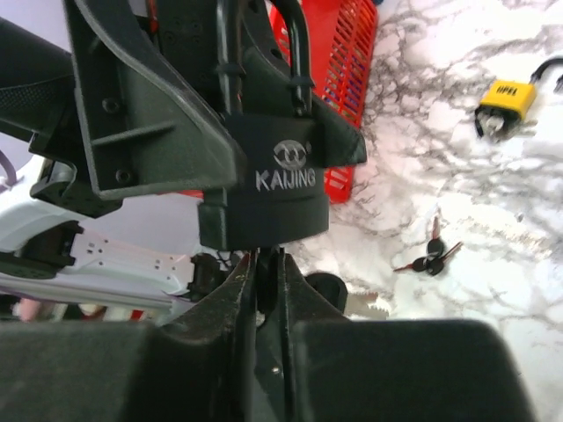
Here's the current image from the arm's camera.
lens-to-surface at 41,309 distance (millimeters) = 2130
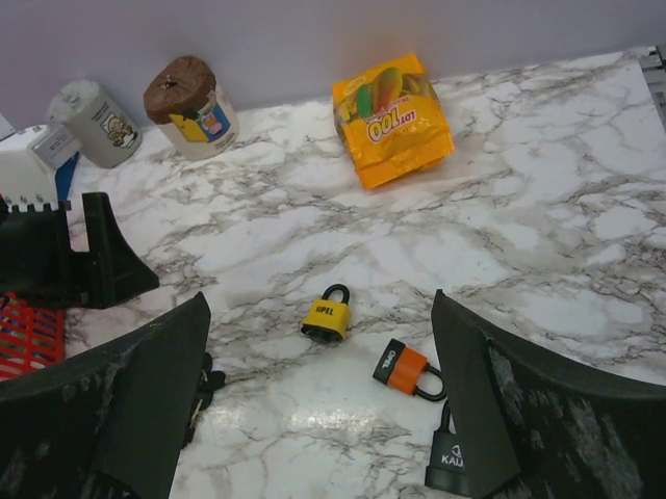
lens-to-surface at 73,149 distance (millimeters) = 349
